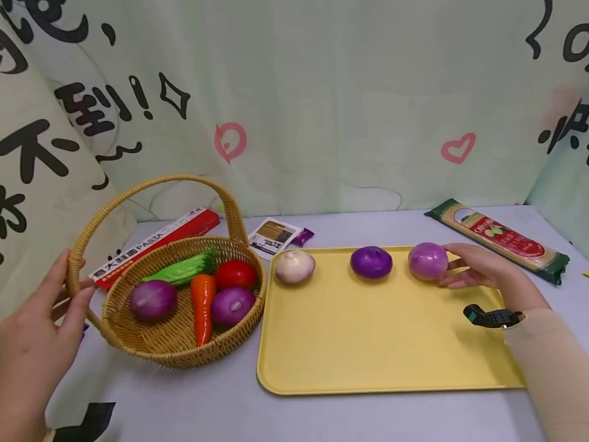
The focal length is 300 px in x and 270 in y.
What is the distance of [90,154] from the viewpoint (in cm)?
61.3

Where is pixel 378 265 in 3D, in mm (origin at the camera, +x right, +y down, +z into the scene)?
(156, 92, 546)

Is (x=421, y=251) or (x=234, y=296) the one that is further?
(x=421, y=251)

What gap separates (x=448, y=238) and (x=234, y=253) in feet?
1.492

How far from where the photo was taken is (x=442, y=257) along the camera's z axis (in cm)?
53.3

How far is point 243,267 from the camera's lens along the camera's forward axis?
55.9 centimetres

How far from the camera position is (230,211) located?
523 mm

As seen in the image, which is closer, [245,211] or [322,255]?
[322,255]

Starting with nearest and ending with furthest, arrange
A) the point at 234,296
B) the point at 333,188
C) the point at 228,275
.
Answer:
the point at 234,296
the point at 228,275
the point at 333,188

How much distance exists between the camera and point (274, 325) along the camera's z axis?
1.663 ft

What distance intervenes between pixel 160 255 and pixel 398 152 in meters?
0.534

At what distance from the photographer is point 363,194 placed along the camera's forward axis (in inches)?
28.02

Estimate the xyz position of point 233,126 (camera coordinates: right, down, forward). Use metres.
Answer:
(-0.123, -0.216, 0.627)

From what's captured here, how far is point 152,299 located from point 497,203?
814 millimetres

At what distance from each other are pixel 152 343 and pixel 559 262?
0.756 m

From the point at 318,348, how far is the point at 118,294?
34.4cm

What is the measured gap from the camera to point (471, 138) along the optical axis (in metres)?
0.615

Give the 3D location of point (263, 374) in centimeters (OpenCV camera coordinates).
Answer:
(-4.4, 25.1, 44.5)

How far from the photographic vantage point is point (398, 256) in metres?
0.596

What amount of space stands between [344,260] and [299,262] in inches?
4.34

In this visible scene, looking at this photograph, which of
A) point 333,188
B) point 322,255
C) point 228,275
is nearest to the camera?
point 228,275

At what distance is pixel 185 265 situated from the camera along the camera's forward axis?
1.908 ft

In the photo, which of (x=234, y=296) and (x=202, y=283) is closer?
(x=234, y=296)
